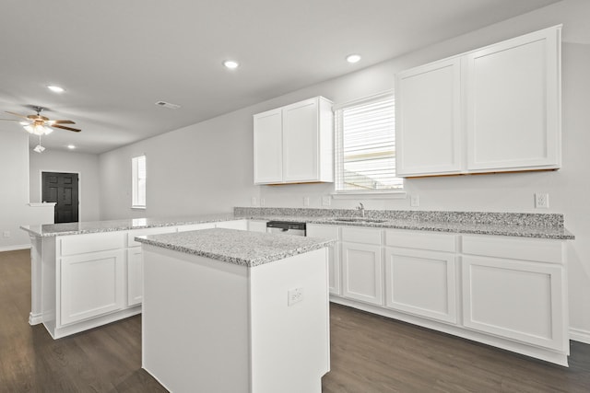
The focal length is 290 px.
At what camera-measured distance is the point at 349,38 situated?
8.94 feet

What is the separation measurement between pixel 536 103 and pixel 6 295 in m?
5.55

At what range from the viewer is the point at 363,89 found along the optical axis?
3.37 m

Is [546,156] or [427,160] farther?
[427,160]

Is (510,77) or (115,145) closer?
(510,77)

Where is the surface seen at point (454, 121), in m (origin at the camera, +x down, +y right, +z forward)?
(-0.65, 1.37, 2.48)

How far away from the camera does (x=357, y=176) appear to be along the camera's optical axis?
11.4 feet

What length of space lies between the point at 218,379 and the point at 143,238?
36.9 inches

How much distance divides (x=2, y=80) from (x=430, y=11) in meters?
4.81

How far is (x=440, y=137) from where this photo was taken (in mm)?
2564

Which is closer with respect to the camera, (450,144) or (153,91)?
(450,144)

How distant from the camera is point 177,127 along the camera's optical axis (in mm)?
5984

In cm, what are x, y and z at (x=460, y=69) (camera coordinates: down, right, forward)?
(-107, 140, 244)

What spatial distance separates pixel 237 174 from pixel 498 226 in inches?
146

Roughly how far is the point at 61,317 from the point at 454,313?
317cm

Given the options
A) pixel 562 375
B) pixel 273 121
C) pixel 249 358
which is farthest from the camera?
pixel 273 121

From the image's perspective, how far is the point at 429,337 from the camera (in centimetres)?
231

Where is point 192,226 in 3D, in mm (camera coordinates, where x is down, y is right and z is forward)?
(353, -1192, 3350)

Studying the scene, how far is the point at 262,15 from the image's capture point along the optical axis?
239 centimetres

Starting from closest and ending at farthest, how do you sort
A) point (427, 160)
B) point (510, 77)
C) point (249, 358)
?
point (249, 358), point (510, 77), point (427, 160)

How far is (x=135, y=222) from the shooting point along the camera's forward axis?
3.15 metres

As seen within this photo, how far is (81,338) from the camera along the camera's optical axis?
2389 millimetres

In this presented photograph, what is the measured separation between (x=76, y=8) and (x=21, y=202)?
6.10m
